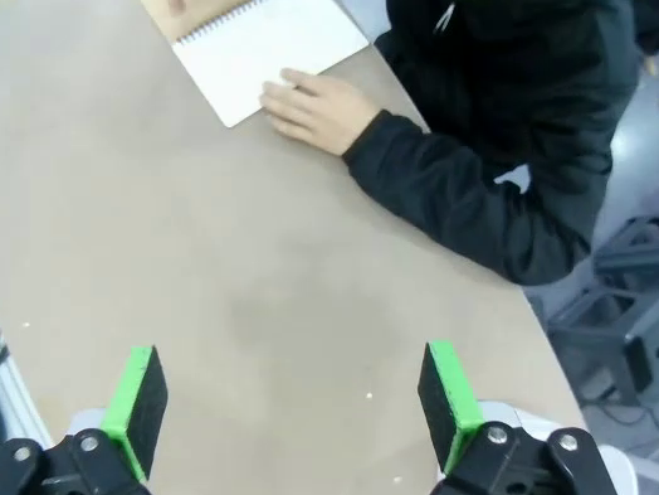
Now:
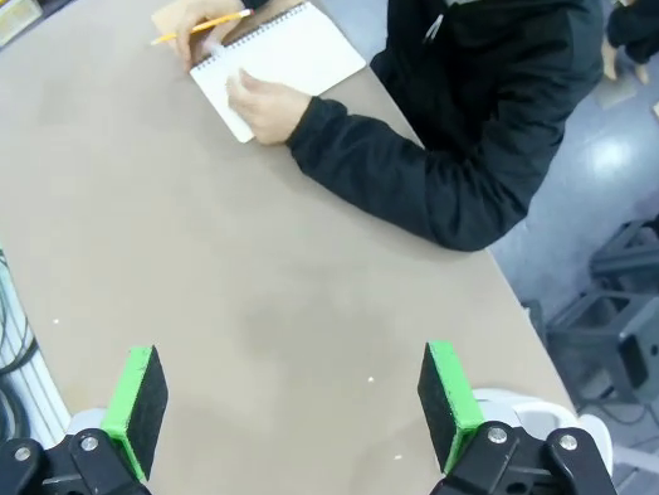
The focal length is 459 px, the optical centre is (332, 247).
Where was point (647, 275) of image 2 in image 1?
[653, 274]
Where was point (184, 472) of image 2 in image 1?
[164, 492]
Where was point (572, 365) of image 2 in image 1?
[573, 364]
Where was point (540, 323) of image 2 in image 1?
[542, 320]
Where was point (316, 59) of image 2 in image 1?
[315, 37]
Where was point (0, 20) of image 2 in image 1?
out of view
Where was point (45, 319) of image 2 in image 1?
[14, 322]
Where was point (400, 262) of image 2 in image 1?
[405, 266]
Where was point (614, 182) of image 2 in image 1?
[620, 175]
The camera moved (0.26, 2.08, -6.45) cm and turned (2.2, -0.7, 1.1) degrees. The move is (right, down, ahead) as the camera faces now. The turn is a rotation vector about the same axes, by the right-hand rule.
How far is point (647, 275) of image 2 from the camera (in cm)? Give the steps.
Same point in image 1: (653, 274)
Lens distortion: too large to triangulate
Estimated depth ≈ 125.0 cm
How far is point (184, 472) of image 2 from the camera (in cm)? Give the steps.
Same point in image 1: (164, 492)
Lens distortion: too large to triangulate
Estimated depth ≈ 51.8 cm
